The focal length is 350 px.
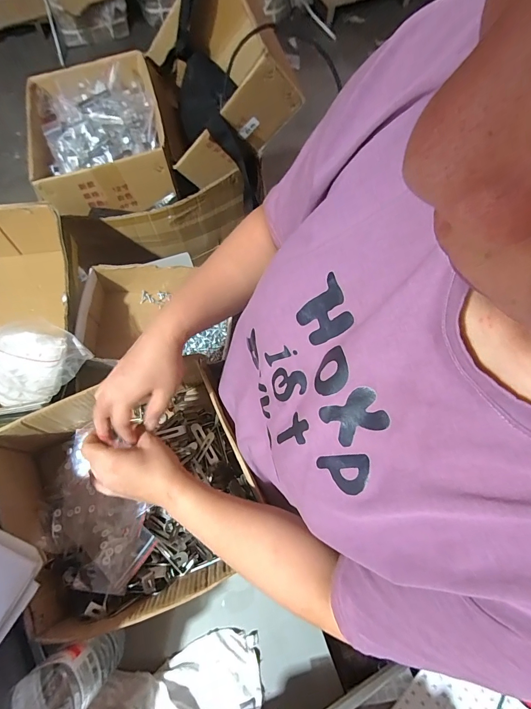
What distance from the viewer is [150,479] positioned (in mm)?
361

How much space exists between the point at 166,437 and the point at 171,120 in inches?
27.59

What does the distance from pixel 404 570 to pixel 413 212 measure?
220 mm

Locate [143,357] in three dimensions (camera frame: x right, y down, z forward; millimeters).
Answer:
(-130, 5, 357)

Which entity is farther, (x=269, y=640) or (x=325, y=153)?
(x=269, y=640)

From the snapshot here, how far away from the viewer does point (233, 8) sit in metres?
0.765

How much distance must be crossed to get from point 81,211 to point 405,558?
0.739 metres

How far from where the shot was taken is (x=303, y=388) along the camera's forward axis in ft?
0.938

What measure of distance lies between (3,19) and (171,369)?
2565 mm

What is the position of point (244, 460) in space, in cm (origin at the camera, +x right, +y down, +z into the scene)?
(-2.8, 13.6, 42.4)

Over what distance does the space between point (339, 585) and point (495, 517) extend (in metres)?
0.184

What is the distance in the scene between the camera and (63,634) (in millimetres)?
336

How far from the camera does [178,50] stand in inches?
29.46

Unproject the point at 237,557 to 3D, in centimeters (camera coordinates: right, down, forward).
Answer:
(-3.0, 21.1, 34.0)

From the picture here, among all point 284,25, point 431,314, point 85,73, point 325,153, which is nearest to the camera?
point 431,314

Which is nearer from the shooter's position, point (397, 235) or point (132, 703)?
point (397, 235)

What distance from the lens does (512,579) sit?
6.89 inches

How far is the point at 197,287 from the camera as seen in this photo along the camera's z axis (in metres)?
0.383

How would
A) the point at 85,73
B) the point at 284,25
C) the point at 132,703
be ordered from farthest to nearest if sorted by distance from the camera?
the point at 284,25, the point at 85,73, the point at 132,703

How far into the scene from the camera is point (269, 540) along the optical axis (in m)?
0.340

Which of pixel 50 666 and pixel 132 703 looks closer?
pixel 50 666

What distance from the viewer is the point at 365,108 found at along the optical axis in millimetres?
232

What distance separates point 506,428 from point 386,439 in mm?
69
